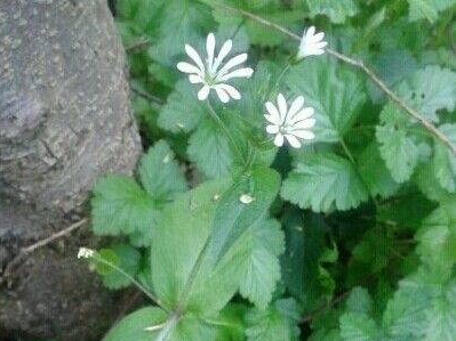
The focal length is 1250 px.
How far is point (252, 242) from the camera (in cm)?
41.7
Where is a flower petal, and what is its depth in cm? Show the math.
Pixel: (210, 49)
Edges: (209, 68), (210, 32)
Span in the image = sqrt((210 - 209)**2 + (68 - 32)**2) = 36 px
Physical span ~ 1.1 cm
Distance from the camera = focal length * physical span / span in the image = 1250 * 1.1 / 36 = 38.2 cm
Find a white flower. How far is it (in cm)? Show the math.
Pixel: (215, 70)
Edges: (185, 49), (248, 76)
Span in the image = sqrt((248 - 185)**2 + (76 - 49)**2) = 69 px
Physical span ~ 2.0 cm
Distance from the camera = focal length * physical span / span in the image = 1250 * 2.0 / 69 = 36.2 cm
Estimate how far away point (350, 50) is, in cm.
43.1
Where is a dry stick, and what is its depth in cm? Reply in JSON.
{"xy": [17, 260], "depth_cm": 42.9}
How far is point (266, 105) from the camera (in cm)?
35.9
